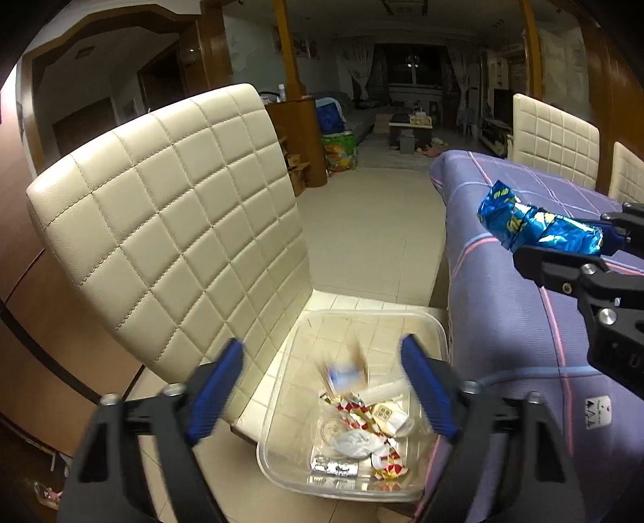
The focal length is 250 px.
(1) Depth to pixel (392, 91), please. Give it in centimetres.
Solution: Roughly 447 centimetres from the viewpoint.
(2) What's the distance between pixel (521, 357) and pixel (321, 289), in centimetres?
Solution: They're about 119 centimetres apart.
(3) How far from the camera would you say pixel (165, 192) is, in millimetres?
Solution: Maybe 241 millimetres.
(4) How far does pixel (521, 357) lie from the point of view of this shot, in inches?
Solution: About 5 inches.
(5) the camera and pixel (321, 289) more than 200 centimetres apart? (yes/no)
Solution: no
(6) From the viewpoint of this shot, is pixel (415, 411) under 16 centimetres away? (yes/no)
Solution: no
